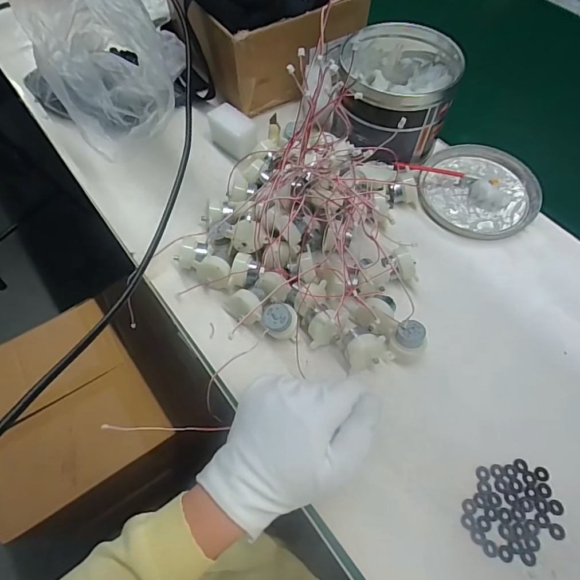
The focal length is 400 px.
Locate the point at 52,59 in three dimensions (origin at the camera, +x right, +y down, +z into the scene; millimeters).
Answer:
(-271, -264, 462)

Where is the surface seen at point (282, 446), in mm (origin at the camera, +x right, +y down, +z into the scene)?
(-5, 109, 282)

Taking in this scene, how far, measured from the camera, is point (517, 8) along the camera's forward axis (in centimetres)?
67.2

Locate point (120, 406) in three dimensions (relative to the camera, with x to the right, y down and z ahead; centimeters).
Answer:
(-24.4, 16.7, 58.1)

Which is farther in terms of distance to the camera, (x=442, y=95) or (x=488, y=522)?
(x=442, y=95)

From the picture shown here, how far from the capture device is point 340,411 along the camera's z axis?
292 millimetres

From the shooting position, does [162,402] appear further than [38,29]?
Yes

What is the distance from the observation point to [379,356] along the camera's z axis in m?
0.357

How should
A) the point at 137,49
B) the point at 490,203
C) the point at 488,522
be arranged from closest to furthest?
the point at 488,522 < the point at 137,49 < the point at 490,203

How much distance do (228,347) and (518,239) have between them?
1.050 ft

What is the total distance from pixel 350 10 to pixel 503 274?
350 millimetres

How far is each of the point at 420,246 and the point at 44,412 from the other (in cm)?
55.1

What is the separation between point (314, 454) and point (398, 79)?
44.7 centimetres

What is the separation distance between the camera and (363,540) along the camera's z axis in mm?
306

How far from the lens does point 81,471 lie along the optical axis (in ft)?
1.775

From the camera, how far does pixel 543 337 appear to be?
1.242 ft

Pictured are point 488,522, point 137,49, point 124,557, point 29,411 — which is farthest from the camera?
point 29,411

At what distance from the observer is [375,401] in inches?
11.74

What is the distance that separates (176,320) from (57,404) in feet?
1.071

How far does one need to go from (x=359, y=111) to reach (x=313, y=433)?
336 millimetres

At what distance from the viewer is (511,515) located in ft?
0.998

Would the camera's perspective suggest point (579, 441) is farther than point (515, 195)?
No

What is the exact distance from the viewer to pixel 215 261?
1.260ft
